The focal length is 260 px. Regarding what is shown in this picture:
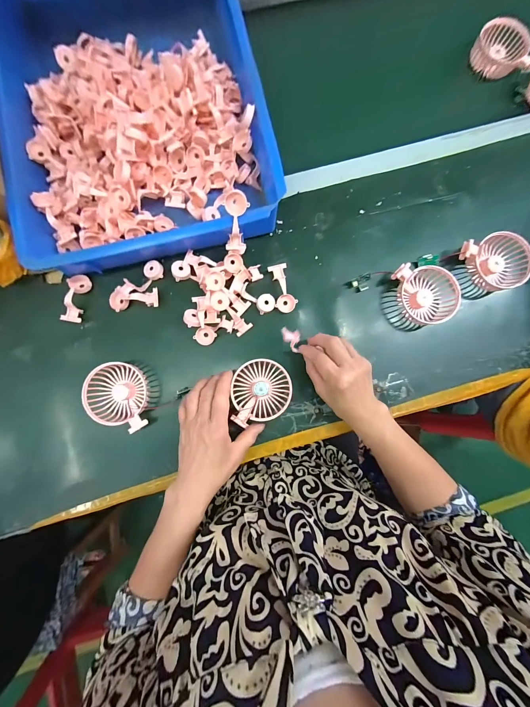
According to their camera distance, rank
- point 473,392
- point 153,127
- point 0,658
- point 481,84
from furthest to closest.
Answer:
point 0,658
point 481,84
point 473,392
point 153,127

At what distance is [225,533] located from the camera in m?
0.28

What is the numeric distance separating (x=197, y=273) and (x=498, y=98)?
0.66 meters

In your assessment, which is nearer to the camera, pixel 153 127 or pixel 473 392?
pixel 153 127

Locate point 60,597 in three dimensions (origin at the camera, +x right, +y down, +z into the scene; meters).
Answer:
(-0.538, 0.640, 0.676)

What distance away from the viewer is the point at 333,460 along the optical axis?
1.588 ft

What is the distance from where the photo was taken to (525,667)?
160 millimetres

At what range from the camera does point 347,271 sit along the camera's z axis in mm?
423

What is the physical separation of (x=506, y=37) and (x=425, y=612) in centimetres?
83.1

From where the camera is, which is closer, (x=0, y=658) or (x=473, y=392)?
(x=473, y=392)

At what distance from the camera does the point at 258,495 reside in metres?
0.35

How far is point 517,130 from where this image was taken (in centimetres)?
44.1

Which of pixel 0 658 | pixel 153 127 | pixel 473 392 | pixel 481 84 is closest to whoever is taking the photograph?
pixel 153 127

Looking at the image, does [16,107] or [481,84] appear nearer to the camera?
[16,107]

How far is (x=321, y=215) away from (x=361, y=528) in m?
0.44

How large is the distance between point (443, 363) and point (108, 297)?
548 millimetres

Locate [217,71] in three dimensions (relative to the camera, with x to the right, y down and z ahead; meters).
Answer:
(-0.075, -0.445, 0.407)

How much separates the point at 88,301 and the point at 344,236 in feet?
1.39

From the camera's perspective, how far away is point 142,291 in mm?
404

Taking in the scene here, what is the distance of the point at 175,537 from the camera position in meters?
0.30

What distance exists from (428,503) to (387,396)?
0.15 m

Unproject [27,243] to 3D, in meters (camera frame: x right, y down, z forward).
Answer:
(-0.317, -0.146, 0.343)

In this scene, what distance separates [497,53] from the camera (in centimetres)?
45.6
